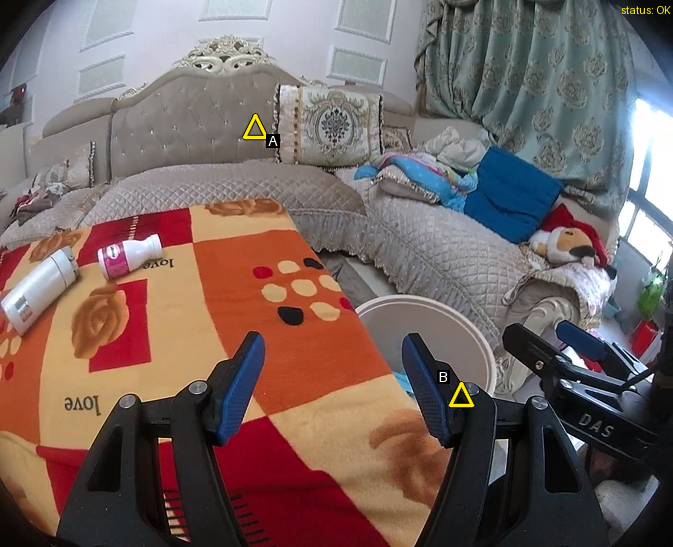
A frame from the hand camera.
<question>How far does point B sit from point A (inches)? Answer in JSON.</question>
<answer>{"answer_in": 63.9}</answer>
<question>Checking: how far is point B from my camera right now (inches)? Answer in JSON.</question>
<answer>{"answer_in": 2.9}</answer>
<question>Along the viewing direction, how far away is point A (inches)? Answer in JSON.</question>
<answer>{"answer_in": 51.7}</answer>
